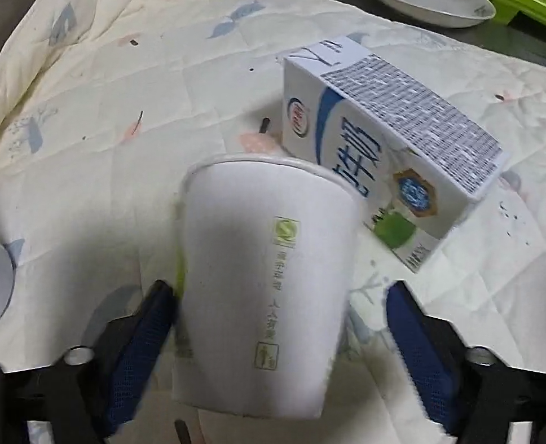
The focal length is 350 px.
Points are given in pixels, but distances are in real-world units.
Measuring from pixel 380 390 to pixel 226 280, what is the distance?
8.8 centimetres

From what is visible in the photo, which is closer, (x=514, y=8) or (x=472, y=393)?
(x=472, y=393)

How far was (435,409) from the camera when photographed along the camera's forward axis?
2.82 inches

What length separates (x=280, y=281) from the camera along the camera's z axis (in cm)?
10.2

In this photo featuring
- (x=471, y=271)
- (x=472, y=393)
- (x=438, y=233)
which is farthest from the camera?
(x=471, y=271)

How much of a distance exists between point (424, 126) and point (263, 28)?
0.745 ft

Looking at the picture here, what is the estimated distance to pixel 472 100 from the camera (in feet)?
0.77

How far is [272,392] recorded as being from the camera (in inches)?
3.69

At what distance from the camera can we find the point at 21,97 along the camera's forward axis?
0.24 meters

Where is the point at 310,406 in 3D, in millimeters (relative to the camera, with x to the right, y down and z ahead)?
(11, 58, 98)

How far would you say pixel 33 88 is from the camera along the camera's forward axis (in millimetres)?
248

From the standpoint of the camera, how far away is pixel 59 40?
0.25 m

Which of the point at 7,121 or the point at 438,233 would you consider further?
the point at 7,121

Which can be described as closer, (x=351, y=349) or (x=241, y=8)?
(x=351, y=349)

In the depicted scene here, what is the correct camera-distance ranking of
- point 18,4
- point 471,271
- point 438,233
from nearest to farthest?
point 438,233 < point 471,271 < point 18,4

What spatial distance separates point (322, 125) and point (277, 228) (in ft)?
0.24

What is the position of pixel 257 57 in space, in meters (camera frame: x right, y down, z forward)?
(-0.013, -0.132, 0.260)

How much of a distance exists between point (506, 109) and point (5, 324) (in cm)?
38.2

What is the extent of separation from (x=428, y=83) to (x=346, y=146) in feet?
0.49

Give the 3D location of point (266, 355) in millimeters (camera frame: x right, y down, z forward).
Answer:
(-2, 39, 96)

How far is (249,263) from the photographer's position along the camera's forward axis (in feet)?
0.34

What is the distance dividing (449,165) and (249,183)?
2.83 inches

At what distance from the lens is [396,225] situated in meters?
0.15
